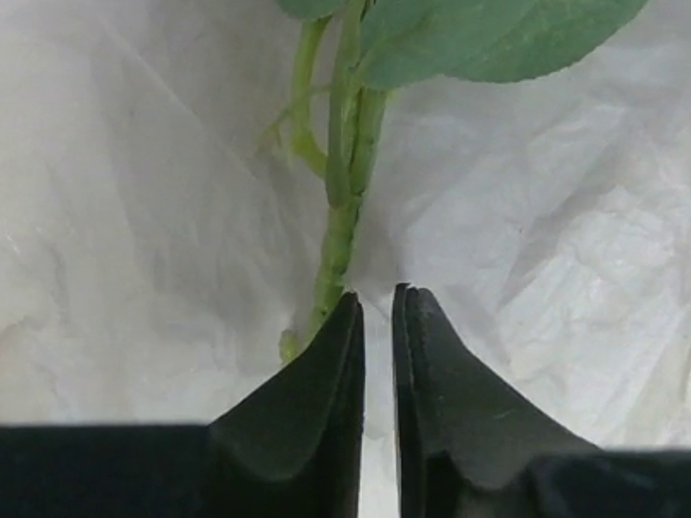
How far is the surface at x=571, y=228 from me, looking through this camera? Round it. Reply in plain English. Along the camera's viewing axis, the surface at x=571, y=228 is 16 cm out.
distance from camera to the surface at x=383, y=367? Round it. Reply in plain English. The depth at the surface at x=383, y=367 is 17 cm.
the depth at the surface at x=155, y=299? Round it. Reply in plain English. The camera's distance to the surface at x=155, y=299 comes out to 16 cm.
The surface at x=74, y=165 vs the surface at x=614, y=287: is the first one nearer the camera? yes
